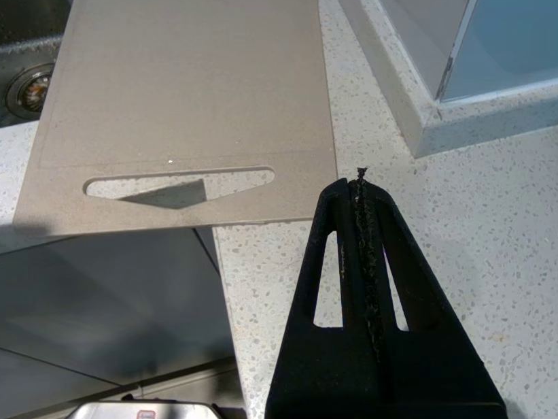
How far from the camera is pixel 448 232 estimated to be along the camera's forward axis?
31.3 cm

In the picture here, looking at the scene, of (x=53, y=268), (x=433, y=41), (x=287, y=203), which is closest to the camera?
(x=433, y=41)

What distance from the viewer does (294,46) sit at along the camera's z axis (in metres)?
0.387

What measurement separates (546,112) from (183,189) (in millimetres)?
293

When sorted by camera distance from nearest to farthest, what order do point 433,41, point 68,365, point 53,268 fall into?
1. point 433,41
2. point 53,268
3. point 68,365

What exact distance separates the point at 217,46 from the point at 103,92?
10.5 cm

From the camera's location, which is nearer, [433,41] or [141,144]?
[433,41]

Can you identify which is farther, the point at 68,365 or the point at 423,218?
the point at 68,365

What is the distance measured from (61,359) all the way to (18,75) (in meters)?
0.452

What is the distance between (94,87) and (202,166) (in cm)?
12.8

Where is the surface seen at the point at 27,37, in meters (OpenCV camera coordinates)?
(-0.413, -0.284, 0.748)

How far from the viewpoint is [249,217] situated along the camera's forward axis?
0.328 meters

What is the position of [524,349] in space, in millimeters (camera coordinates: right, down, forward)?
(159, 91, 270)

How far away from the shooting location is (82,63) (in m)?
0.400

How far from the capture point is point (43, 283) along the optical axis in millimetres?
434

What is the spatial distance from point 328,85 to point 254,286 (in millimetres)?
184

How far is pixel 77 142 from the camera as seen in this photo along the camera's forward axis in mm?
363

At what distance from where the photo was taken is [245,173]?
1.140 feet

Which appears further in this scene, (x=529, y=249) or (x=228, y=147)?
(x=228, y=147)

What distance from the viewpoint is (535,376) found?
26.2cm

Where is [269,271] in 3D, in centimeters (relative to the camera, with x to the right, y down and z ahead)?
(-0.6, 4.4, 31.4)

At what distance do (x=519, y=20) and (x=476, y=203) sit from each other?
5.11 inches

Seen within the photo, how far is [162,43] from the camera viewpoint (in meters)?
0.401
